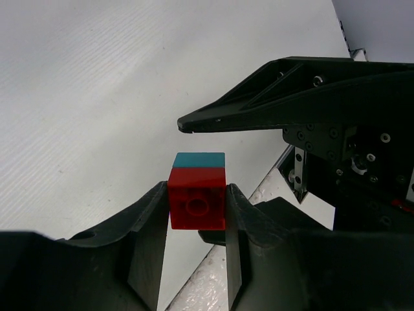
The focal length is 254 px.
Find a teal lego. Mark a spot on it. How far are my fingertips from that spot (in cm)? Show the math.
Where the fingertips would meet: at (194, 188), depth ≈ 14.9 cm
Teal lego: at (199, 160), depth ≈ 15.6 cm
Forward = object depth - fingertip depth = 15.6 - 14.9 = 0.7 cm
Right of the fingertips ≈ 0.2 cm
Down from the fingertips ≈ -1.6 cm
Straight-line distance = √(forward² + right² + down²) = √(0.7² + 0.2² + (-1.6)²) = 1.8 cm
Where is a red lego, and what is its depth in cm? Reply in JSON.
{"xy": [197, 209], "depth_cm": 14.1}
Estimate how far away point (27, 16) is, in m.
0.255
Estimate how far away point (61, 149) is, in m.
0.288
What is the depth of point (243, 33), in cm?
40.8
